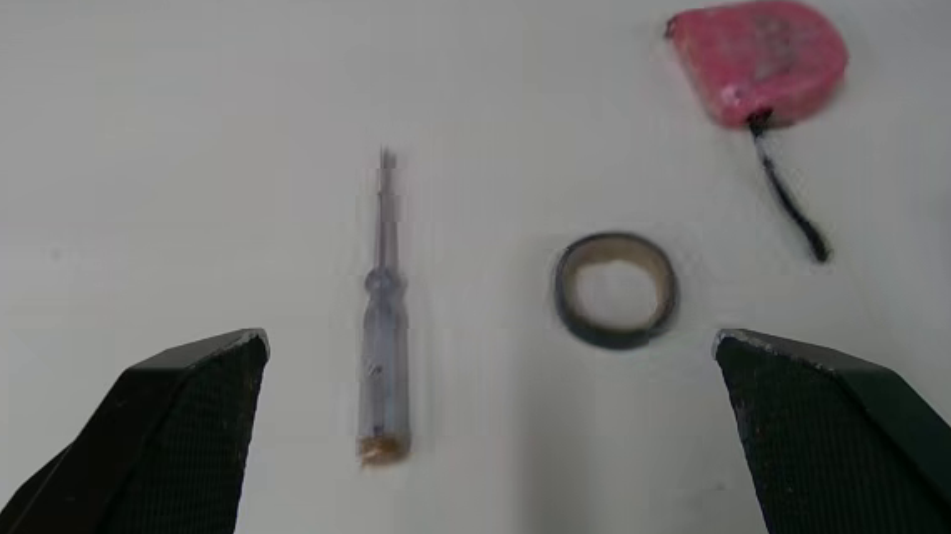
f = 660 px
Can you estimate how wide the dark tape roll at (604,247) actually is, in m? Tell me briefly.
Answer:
The real width of the dark tape roll at (604,247) is roughly 0.041m.
